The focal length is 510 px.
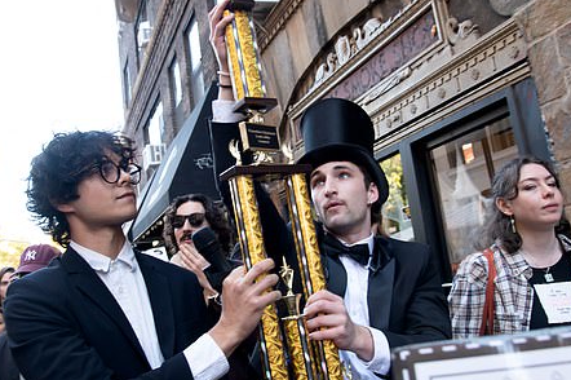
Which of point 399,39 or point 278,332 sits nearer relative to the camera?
point 278,332

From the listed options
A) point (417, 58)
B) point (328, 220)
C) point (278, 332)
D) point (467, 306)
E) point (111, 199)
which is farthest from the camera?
point (417, 58)

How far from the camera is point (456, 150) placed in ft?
17.8

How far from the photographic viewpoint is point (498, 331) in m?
2.57

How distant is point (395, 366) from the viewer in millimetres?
818

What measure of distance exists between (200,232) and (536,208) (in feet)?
6.01

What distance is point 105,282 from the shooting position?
1757 millimetres

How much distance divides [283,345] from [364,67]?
517 cm

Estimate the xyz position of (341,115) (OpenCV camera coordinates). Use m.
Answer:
(0.25, -0.34, 2.35)

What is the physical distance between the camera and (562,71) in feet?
12.7

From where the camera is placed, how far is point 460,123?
512cm

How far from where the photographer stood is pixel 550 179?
9.08 feet

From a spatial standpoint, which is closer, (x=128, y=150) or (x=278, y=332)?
(x=278, y=332)

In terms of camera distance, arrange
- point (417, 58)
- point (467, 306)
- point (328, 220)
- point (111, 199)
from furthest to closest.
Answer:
point (417, 58)
point (467, 306)
point (328, 220)
point (111, 199)

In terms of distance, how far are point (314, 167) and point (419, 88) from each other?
11.4ft

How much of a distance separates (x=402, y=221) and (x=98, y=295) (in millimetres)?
5026

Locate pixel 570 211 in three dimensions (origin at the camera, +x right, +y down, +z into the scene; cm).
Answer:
(208, 15, 390)

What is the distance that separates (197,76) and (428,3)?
8.18 m

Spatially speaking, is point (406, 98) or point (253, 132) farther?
point (406, 98)

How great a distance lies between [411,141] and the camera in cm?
563

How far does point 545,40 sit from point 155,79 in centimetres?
1383

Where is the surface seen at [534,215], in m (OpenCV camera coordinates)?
(1.27, 0.13, 2.71)

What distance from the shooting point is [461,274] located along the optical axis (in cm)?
272
